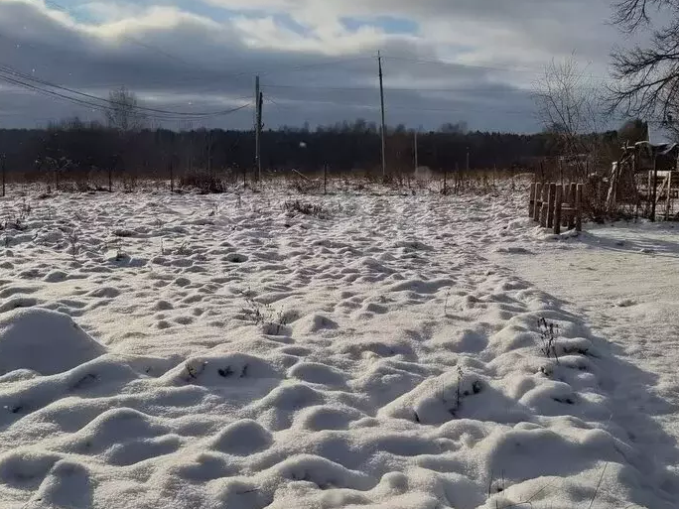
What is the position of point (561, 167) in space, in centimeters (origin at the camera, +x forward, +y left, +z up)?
(1609, -569, 226)

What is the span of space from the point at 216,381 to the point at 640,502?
2356 mm

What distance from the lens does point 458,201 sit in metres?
17.7

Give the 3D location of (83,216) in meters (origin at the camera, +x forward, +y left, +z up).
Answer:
(12.66, 5.25, 0.78)

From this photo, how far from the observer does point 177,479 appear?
2.78 meters

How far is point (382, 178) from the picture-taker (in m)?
26.3

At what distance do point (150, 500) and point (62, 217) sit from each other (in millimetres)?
10760

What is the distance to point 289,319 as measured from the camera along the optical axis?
17.2 feet

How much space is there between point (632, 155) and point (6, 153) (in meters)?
62.2

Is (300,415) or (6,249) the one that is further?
(6,249)

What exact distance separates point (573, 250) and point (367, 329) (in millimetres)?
5465

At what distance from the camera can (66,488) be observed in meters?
2.69

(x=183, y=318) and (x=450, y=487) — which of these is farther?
(x=183, y=318)

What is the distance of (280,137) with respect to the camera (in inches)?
2995

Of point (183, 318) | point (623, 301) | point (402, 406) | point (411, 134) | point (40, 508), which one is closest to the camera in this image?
point (40, 508)

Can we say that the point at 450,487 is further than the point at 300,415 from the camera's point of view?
No

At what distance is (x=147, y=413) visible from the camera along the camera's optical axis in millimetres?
3458

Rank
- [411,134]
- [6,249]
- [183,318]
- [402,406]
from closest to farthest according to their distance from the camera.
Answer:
[402,406] < [183,318] < [6,249] < [411,134]

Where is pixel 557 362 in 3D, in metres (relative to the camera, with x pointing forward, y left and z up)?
(4.28, -1.45, -0.72)

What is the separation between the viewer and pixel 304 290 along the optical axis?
21.0 feet

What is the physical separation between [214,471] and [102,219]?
407 inches

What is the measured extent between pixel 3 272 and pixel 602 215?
1039cm

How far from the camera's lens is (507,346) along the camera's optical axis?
4.66m
